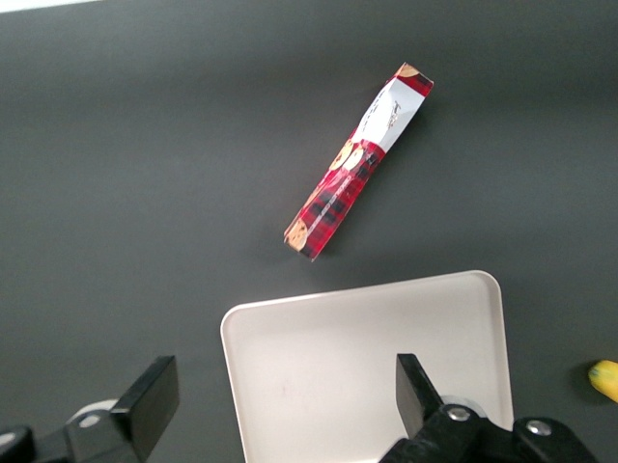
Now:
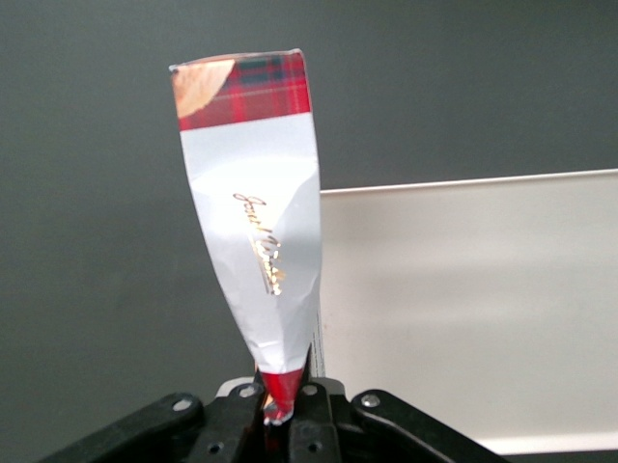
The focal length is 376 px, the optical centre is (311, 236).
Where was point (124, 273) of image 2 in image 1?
[145, 358]
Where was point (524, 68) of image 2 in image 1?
[402, 206]
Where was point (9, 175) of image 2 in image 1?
[63, 298]
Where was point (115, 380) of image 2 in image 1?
hidden
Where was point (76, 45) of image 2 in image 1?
[105, 211]
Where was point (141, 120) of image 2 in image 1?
[150, 256]
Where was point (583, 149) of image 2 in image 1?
[446, 256]
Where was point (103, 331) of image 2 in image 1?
hidden
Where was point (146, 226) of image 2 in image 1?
[158, 326]
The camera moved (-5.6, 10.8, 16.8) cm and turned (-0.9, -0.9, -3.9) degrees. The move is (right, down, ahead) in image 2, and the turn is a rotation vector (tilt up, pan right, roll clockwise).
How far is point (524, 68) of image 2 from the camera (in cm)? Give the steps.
Same point in image 1: (402, 206)
Lens distortion: small
Without the rotation = (402, 206) rotated by (0.9, 0.9, 3.9) degrees = (410, 206)
Parallax in y = 206 - 68 = 138 px
Pixels from centre = 206 - 236 = -30 px
Depth = (focal length * move down - pixels from centre * move ahead) / parallax = (376 * 10.8 - (-30) * 16.8) / 138 = (4060.8 - (-504)) / 138 = 4564.8 / 138 = 33.1 cm
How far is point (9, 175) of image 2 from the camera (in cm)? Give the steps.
Same point in image 1: (63, 298)
Lens distortion: small
Without the rotation = (63, 298) rotated by (0.9, 0.9, 3.9) degrees = (69, 275)
Parallax in y = 275 - 175 = 100 px
Pixels from centre = 275 - 236 = 39 px
Depth = (focal length * move down - pixels from centre * move ahead) / parallax = (376 * 10.8 - 39 * 16.8) / 100 = (4060.8 - 655.2) / 100 = 3405.6 / 100 = 34.1 cm
